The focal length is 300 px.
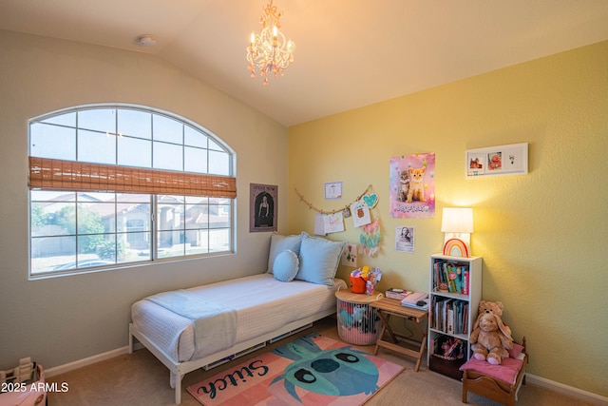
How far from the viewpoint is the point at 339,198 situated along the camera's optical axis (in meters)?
3.57

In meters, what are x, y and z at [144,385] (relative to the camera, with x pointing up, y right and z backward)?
(-1.34, -1.17, -2.25)

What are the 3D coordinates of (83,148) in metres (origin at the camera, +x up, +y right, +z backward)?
(0.46, -1.88, -2.59)

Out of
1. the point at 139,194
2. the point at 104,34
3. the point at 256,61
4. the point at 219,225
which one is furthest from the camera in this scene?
the point at 219,225

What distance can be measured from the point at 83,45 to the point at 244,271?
2.66m

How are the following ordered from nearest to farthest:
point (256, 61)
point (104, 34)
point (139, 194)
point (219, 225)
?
point (256, 61) < point (104, 34) < point (139, 194) < point (219, 225)

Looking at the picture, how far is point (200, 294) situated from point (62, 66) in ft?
7.27

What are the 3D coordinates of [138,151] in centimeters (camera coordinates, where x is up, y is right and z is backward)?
(49, -158, -290)

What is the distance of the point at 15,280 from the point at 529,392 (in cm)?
382

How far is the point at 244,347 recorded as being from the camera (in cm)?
248

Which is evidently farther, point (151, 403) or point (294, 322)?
point (294, 322)

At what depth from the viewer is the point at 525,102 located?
2336mm

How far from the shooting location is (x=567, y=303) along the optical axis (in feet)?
7.14

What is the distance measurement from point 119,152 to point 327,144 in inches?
85.9

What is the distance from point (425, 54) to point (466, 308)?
201 cm

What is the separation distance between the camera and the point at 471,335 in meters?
2.29

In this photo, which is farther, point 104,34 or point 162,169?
point 162,169

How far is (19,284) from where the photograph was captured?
2258 millimetres

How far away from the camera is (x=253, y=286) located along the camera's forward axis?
3.13 m

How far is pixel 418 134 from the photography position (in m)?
2.91

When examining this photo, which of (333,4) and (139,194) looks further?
(139,194)

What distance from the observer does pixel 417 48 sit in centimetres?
233

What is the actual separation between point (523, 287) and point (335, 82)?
236 cm
